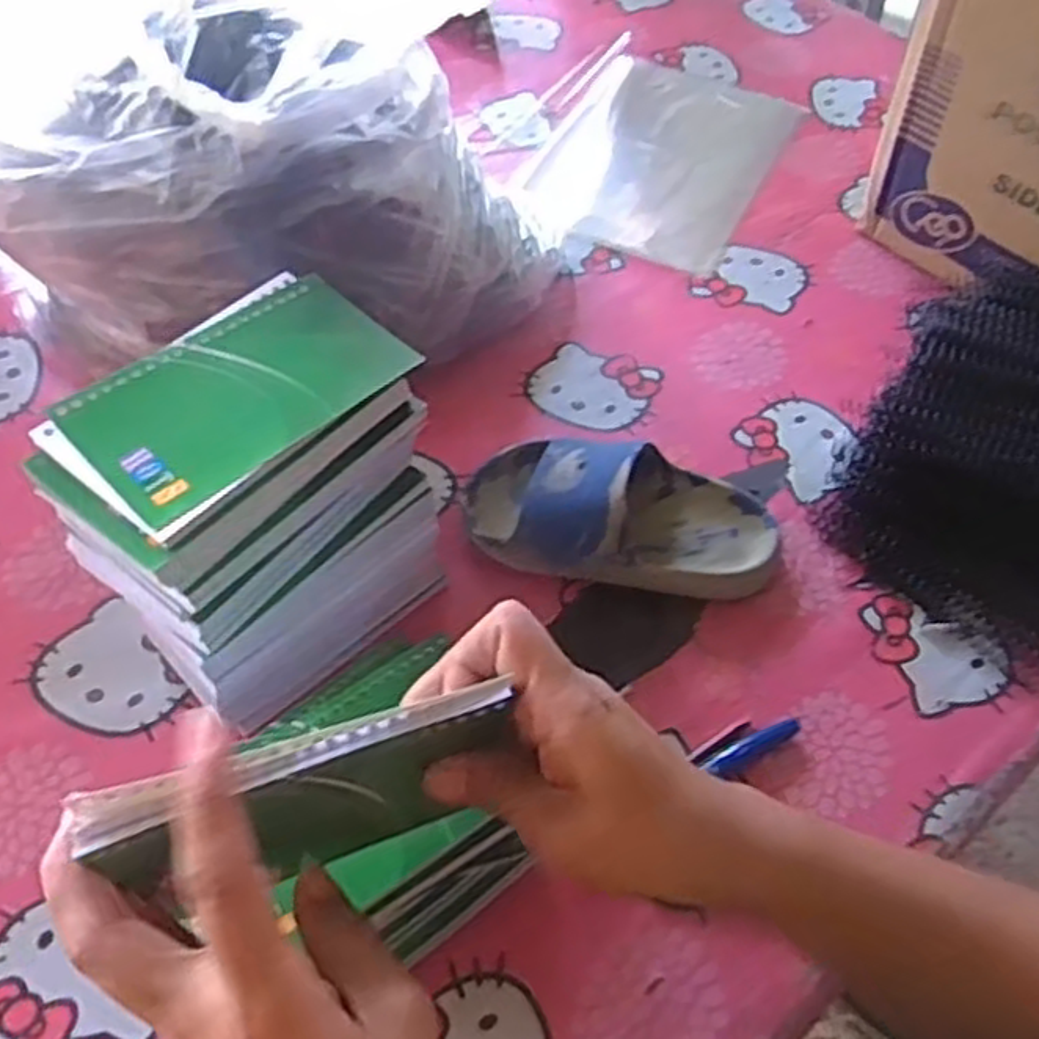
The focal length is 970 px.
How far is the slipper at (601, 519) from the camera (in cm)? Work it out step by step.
Edges: (463, 490), (781, 539)
Real size across the view ≈ 17.9 cm
Apparent size = sqrt((781 - 463)^2 + (539 - 490)^2) = 322 px
Distance from the camera = focal length * real size / apparent size = 970 * 17.9 / 322 = 53.9 cm
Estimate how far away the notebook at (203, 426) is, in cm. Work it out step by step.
Edges: (86, 487), (353, 303)
Real size across the view ≈ 13.5 cm
Apparent size = sqrt((353 - 86)^2 + (487 - 303)^2) = 324 px
Distance from the camera = focal length * real size / apparent size = 970 * 13.5 / 324 = 40.4 cm
